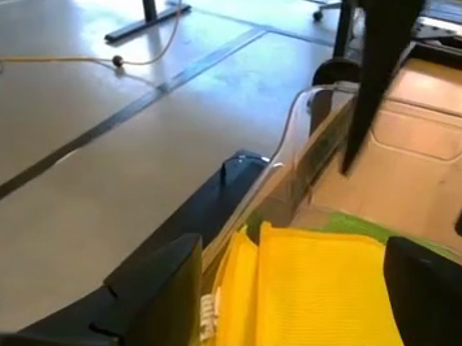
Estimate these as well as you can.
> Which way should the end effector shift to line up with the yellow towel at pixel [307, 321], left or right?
right
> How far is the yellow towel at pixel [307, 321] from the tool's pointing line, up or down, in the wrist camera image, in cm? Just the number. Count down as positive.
8.3
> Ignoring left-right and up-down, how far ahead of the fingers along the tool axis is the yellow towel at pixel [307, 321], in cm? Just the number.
7.8
